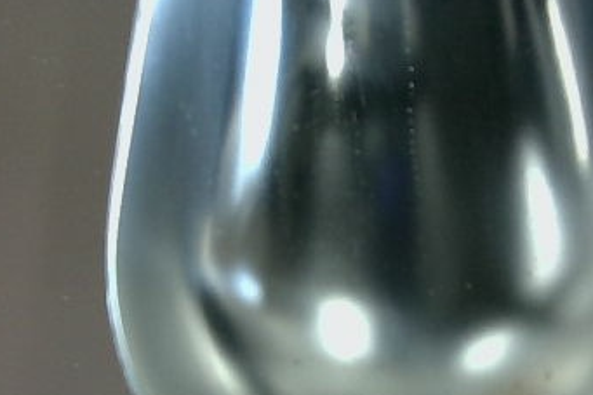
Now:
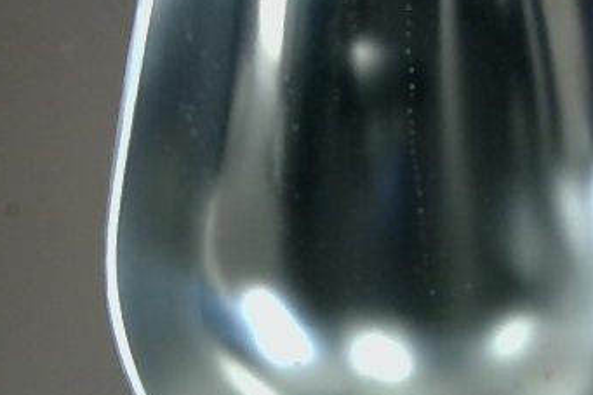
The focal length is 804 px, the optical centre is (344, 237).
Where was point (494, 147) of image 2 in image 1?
moved
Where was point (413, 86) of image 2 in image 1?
moved
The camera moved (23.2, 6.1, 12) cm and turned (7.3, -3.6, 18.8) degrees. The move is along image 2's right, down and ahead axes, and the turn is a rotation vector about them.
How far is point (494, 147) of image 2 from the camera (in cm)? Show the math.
In image 1: it moved, so can't triangulate
Estimated depth ≈ 13.7 cm
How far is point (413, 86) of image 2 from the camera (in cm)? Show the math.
In image 1: it moved, so can't triangulate
Estimated depth ≈ 13.7 cm
